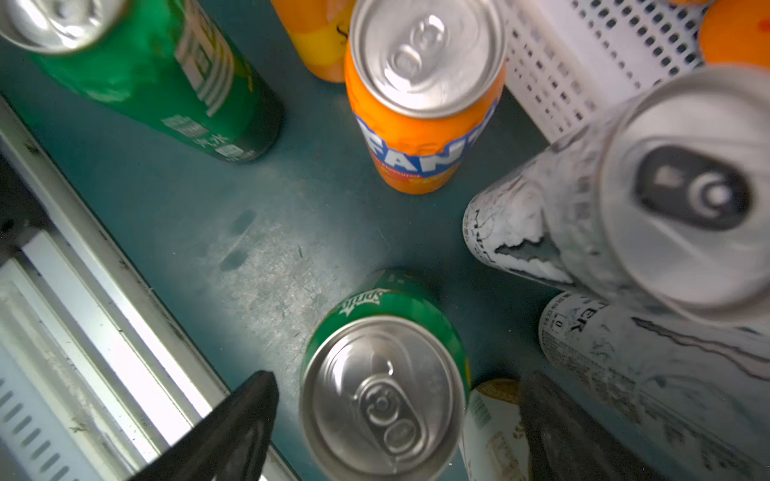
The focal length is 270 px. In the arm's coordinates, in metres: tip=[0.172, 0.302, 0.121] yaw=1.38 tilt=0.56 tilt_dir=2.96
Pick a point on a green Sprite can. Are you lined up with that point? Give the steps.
Green Sprite can: at (383, 396)
Where the gripper would land: (393, 389)
Gap right in the picture ≈ -0.003 m
Gap up in the picture ≈ -0.001 m
Picture right, in the arm's axes = (cos(yaw), sin(yaw)) = (cos(1.38), sin(1.38)) = (0.190, 0.982)
Picture up, in the arm's axes = (-sin(yaw), cos(yaw)) = (-0.982, 0.190)
Move = gap right · picture right + gap up · picture up = -0.003 · (0.190, 0.982) + (-0.001) · (-0.982, 0.190) = (0.000, -0.003) m
Target = tip + move = (0.172, 0.302) + (0.000, -0.003) = (0.172, 0.299) m
Distance to move = √(0.000² + (-0.003)²) = 0.003 m
Lined up (within 0.02 m)? 0.003 < 0.02, so yes
